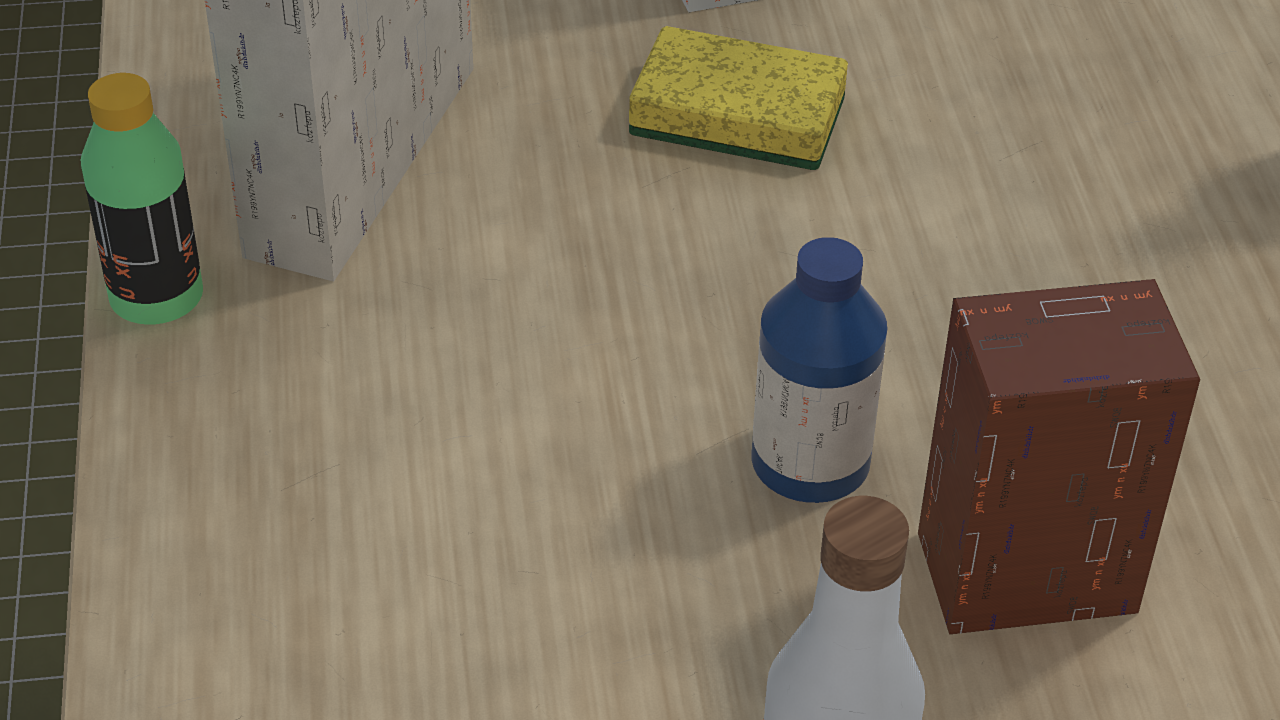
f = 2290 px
1. Judging from the image, how far is the sponge @ (x=738, y=97) from the box @ (x=1053, y=453)? No need to be exact.
39 cm
2. What's the z-distance of the box @ (x=1053, y=453) from the camera? No need to be exact.
98 cm
3. Compare the depth of the bottle @ (x=818, y=377) and the sponge @ (x=738, y=97). Which is farther?
the sponge
4. Distance from the spot at pixel (x=1011, y=561) to the bottle @ (x=818, y=377)? No need to be exact.
12 cm
